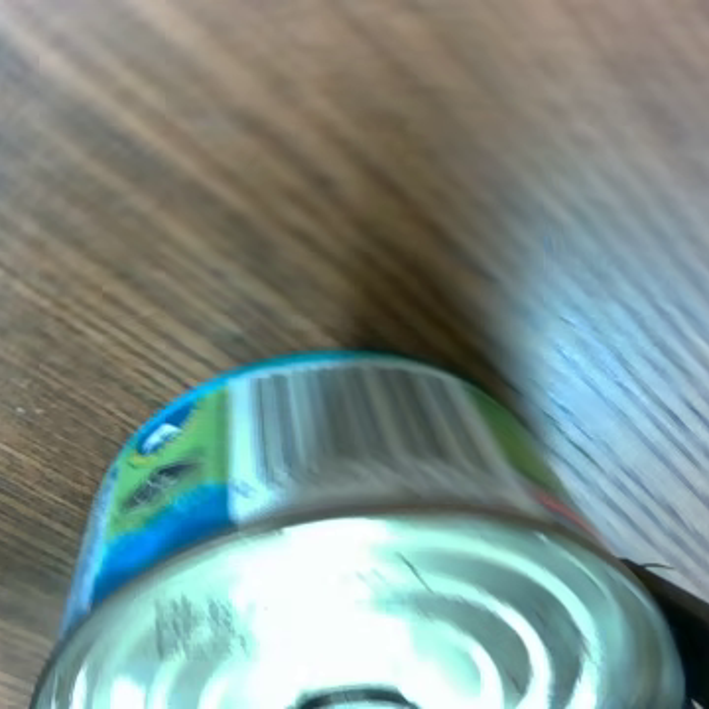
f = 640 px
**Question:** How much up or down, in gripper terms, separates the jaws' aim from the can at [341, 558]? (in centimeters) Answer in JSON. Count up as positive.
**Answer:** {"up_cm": 2.5}

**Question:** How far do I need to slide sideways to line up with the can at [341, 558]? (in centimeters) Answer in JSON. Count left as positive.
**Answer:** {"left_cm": -0.6}

